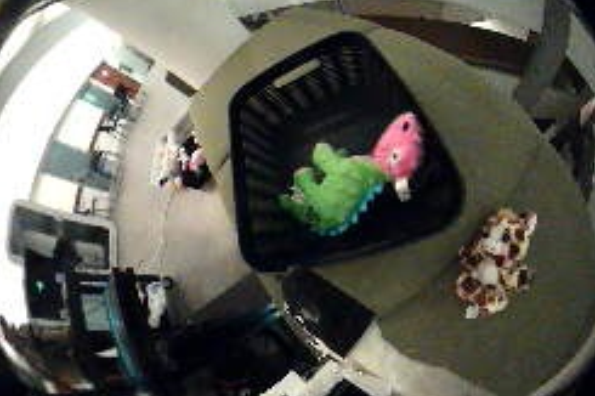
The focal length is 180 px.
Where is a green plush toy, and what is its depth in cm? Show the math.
Pixel: (329, 195)
Endpoints: (304, 168), (361, 210)
Size in pixels = sqrt((361 - 304)**2 + (210 - 168)**2) = 71 px
True size ~ 11.8 cm
Depth = focal length * true size / size in pixels = 180 * 11.8 / 71 = 29.9 cm
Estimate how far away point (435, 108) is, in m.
0.31
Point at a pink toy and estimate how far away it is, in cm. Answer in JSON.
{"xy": [397, 154], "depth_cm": 20.1}
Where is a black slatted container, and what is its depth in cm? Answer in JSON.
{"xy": [333, 93], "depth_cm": 40.9}
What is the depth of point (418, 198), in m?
0.28
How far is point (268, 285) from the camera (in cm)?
39.5
